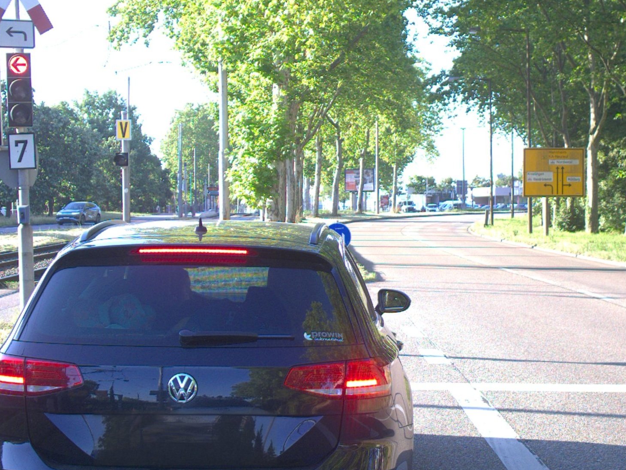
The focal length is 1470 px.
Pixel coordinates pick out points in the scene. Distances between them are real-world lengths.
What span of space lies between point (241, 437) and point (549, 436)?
493 cm

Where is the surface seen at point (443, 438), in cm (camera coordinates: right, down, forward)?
(88, 135, 985)

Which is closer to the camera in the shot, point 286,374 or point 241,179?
point 286,374

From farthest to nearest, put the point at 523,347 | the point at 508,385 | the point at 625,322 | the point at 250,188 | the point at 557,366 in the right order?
the point at 250,188 → the point at 625,322 → the point at 523,347 → the point at 557,366 → the point at 508,385

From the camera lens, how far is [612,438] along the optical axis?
996 cm

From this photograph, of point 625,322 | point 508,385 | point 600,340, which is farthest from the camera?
point 625,322

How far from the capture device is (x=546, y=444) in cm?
963

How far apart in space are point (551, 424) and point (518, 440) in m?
0.82

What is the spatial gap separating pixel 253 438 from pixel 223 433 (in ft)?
0.37

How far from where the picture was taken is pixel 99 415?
539 centimetres

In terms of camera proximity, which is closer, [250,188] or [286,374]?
[286,374]

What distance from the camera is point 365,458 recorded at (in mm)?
5446

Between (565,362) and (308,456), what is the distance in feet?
31.7

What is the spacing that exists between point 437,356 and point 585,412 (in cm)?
405

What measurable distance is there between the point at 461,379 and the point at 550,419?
228 cm

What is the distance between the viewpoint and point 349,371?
5475 millimetres

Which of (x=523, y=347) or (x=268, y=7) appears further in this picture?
(x=268, y=7)

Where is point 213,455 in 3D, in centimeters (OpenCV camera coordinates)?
(-37, 82, 548)

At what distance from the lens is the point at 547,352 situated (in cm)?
1561

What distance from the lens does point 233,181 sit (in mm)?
43436

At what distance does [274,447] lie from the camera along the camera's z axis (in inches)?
214

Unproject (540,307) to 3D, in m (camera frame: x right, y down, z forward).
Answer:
(3.57, 1.12, 22.95)

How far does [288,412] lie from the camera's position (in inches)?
213
